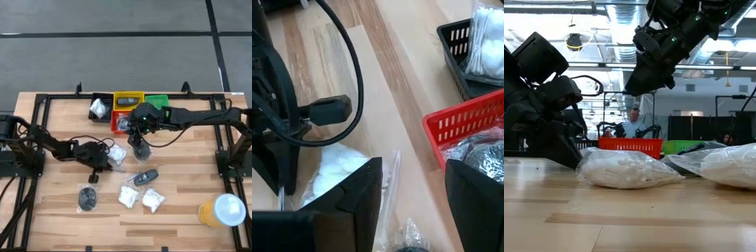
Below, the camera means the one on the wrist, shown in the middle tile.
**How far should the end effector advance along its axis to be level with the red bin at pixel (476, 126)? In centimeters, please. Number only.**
14.8

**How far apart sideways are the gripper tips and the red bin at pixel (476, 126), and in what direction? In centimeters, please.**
right 8.4

